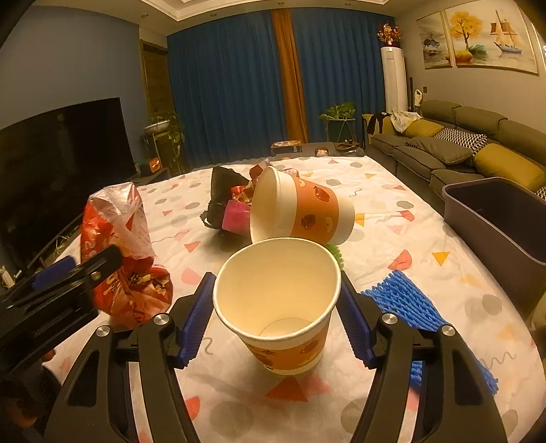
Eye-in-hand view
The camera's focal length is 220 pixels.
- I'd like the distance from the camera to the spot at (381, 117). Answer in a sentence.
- The z-distance from the camera to the spot at (381, 117) is 2.17 m.
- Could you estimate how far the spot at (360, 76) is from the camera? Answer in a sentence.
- Along the camera's viewing axis, the spot at (360, 76) is 2.45 m out.
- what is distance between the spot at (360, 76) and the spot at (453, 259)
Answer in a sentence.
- distance from the spot at (360, 76) to the spot at (453, 259) is roughly 3.30 m
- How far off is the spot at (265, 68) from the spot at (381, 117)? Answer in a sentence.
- A straight line from the spot at (381, 117) to the spot at (265, 68) would be 1.69 m long.
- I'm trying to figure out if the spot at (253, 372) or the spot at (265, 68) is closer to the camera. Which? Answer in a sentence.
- Depth-wise, of the spot at (253, 372) and the spot at (265, 68), the nearer is the spot at (253, 372).
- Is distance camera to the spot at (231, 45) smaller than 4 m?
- Yep
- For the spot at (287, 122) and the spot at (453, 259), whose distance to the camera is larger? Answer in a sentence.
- Of the spot at (287, 122) and the spot at (453, 259), the more remote from the camera is the spot at (287, 122).
